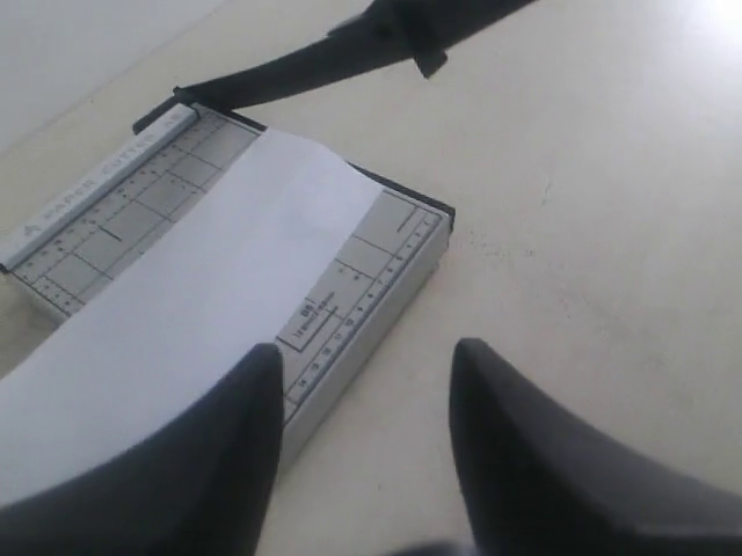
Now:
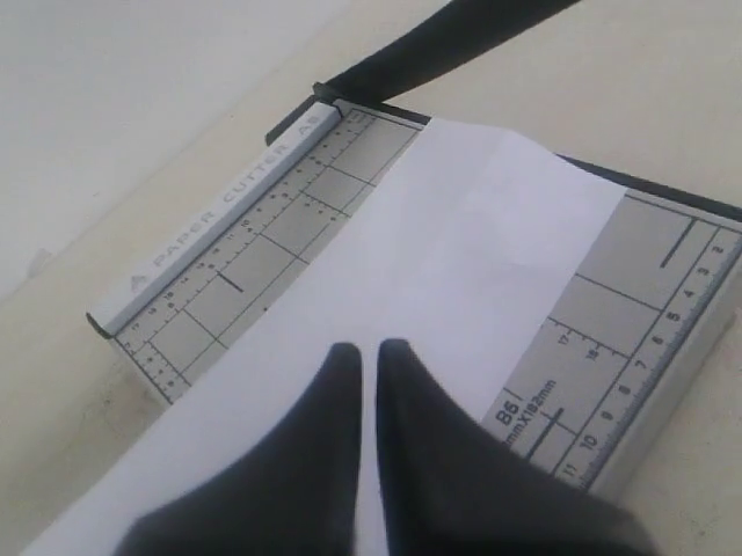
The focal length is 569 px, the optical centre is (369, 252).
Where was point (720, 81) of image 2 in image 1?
[450, 124]
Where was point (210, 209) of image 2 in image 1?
[90, 178]
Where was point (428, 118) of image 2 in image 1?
[265, 127]
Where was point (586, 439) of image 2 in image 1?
[348, 321]
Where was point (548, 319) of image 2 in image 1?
[334, 259]
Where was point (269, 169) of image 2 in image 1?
[139, 152]
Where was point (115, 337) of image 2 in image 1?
[12, 272]
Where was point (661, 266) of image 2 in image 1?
[397, 231]
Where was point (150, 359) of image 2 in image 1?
[46, 287]
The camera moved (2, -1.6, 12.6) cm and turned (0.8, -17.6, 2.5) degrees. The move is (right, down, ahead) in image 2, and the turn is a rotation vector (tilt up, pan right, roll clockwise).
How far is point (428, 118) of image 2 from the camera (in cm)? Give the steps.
In image 1: (265, 127)
Lens distortion: small
Corrected for the turn = (265, 127) rotated by (-0.8, 17.6, -2.5) degrees = (436, 137)
Disparity in y = 137 - 118 = 19 px
Pixels from centre = 137 - 252 = -115 px
Depth = (focal length × move down - pixels from centre × move ahead) / disparity = (569 × (-1.6) - (-115) × 12.6) / 19 = (-910.4 - (-1449)) / 19 = 538.6 / 19 = 28.3 cm
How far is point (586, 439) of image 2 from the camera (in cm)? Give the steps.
In image 1: (348, 321)
Lens distortion: small
Corrected for the turn = (348, 321) rotated by (-0.8, 17.6, -2.5) degrees = (530, 329)
Disparity in y = 329 - 439 = -110 px
Pixels from centre = 329 - 252 = 77 px
Depth = (focal length × move down - pixels from centre × move ahead) / disparity = (569 × (-1.6) - 77 × 12.6) / (-110) = (-910.4 - 970.2) / (-110) = -1880.6 / (-110) = 17.1 cm
